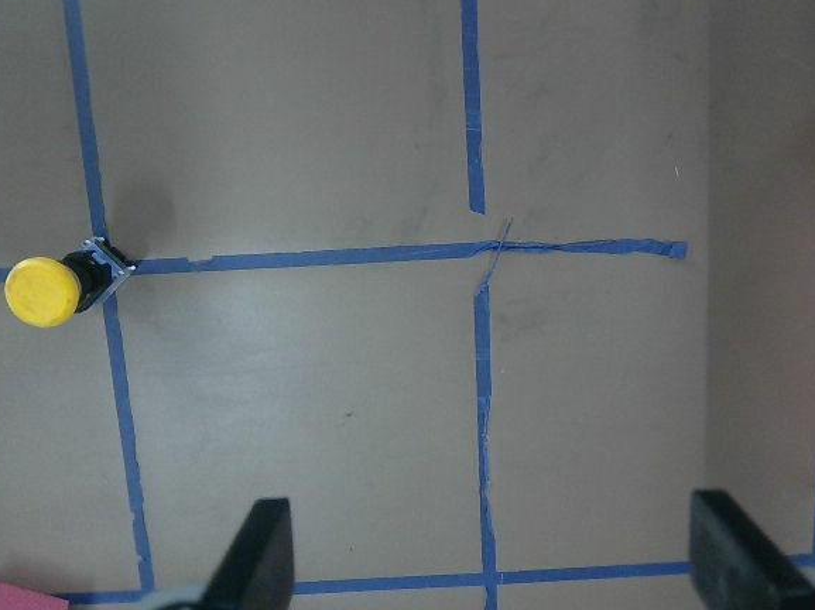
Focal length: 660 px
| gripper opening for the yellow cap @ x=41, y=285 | 4 cm |
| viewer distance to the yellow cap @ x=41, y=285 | 35 cm |
